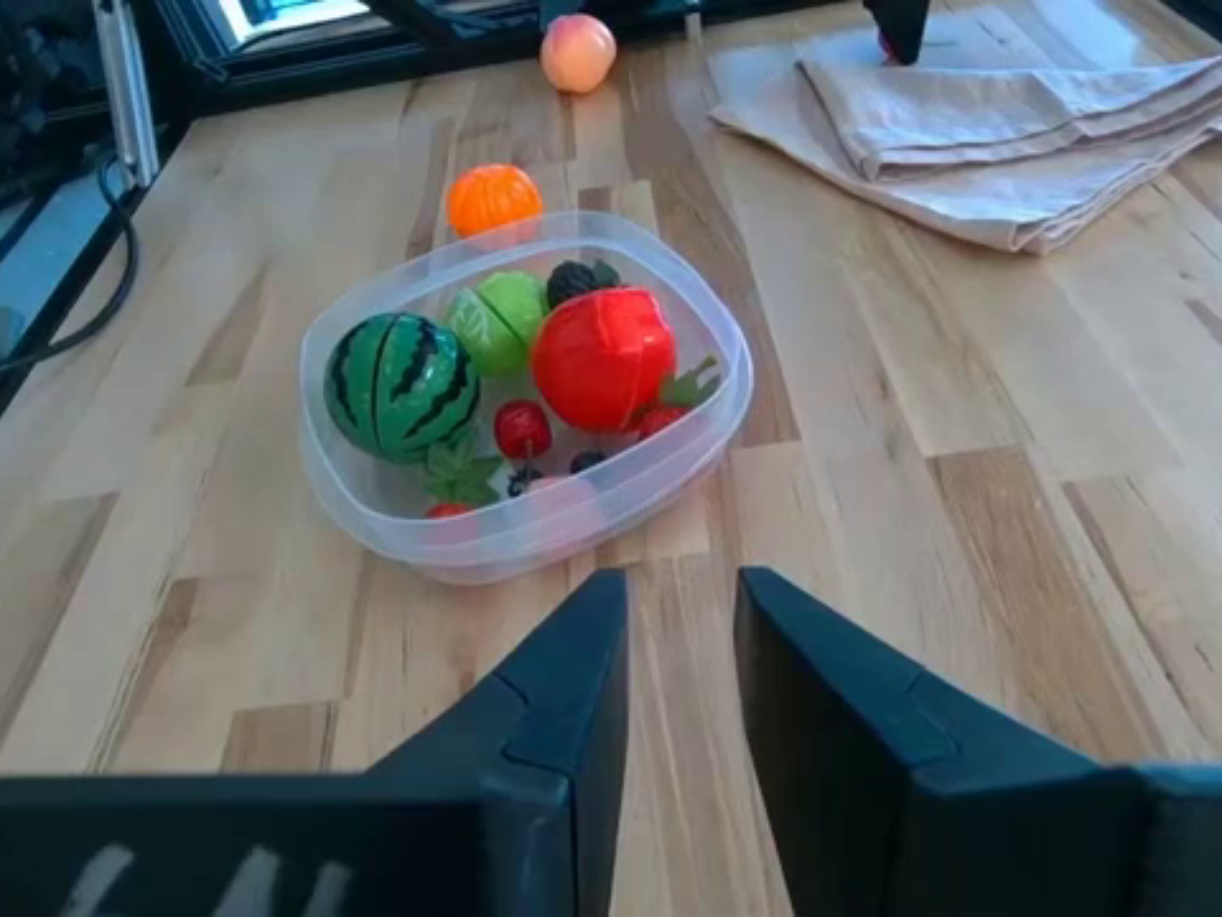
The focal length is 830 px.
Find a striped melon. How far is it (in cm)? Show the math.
Location: (403, 378)
Edges: (348, 333), (451, 436)
Apparent size = sqrt((451 - 348)^2 + (436 - 333)^2) = 146 px
Real size: about 5.4 cm
Distance from the camera = focal length * real size / apparent size = 830 * 5.4 / 146 = 30.7 cm
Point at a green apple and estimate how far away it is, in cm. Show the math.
Location: (500, 309)
Edges: (466, 348), (543, 292)
Apparent size = sqrt((543 - 466)^2 + (348 - 292)^2) = 95 px
Real size: about 3.9 cm
Distance from the camera = focal length * real size / apparent size = 830 * 3.9 / 95 = 34.1 cm
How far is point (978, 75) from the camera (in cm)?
49.4
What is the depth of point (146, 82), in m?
0.630
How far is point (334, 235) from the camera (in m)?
0.498
